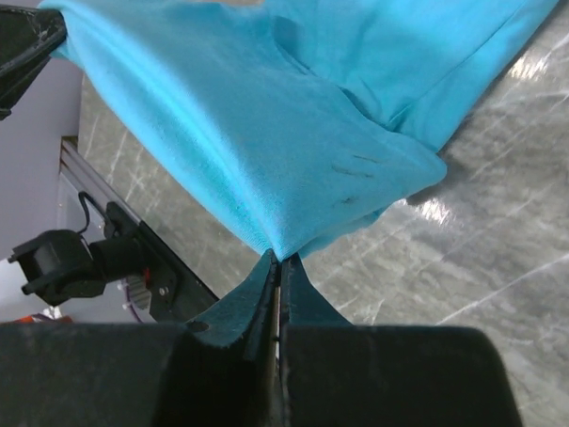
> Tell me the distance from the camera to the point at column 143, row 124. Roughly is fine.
18 centimeters
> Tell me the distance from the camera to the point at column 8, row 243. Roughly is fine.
72 centimeters
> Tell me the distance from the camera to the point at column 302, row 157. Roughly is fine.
18 centimeters
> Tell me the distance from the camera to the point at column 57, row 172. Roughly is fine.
71 centimeters
